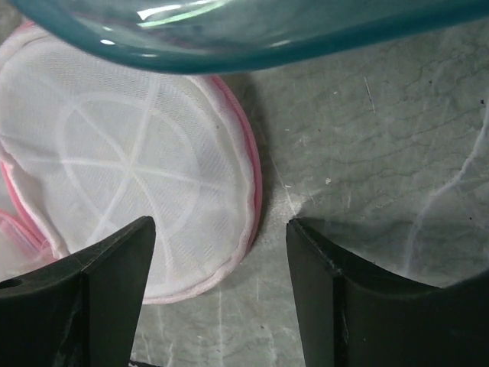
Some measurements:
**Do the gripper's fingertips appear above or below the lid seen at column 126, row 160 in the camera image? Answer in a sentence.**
In the camera image, the gripper's fingertips are below the lid seen at column 126, row 160.

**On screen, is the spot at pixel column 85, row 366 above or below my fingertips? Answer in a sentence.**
The spot at pixel column 85, row 366 appears below the fingertips in the image.

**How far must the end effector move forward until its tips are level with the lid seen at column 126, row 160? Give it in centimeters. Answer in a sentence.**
The approach depth from the fingertips to the lid seen at column 126, row 160 is about 4.4cm.

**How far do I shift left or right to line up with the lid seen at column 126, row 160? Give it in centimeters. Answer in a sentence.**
The lateral offset of the lid seen at column 126, row 160 from the gripper fingertips is 5.3cm left.

